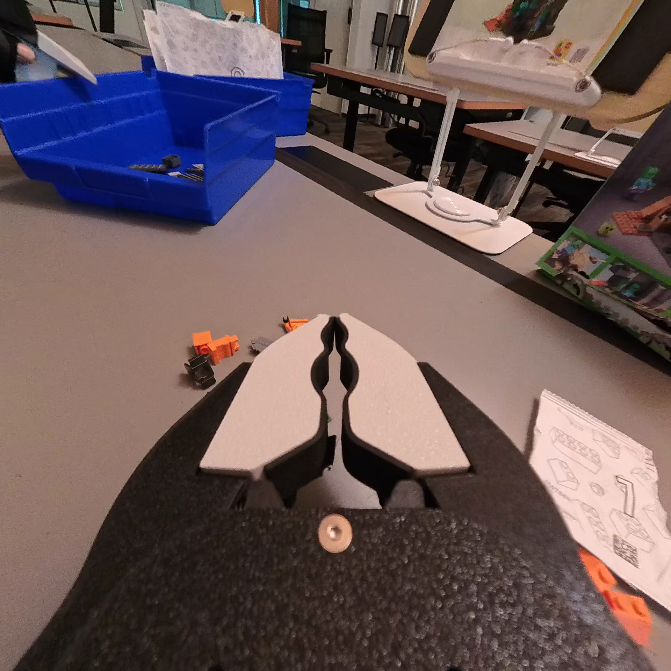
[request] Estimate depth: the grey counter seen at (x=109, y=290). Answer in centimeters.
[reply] I'd estimate 24.3 cm.
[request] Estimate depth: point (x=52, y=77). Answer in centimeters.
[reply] 31.9 cm, roughly.
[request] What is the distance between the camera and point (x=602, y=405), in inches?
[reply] Around 8.8 in.
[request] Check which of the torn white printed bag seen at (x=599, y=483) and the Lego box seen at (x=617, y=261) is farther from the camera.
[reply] The Lego box is further.
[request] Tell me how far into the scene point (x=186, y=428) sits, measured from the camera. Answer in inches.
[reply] I'd say 2.9 in.
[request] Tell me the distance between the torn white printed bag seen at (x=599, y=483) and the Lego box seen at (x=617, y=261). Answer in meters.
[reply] 0.241 m or so.
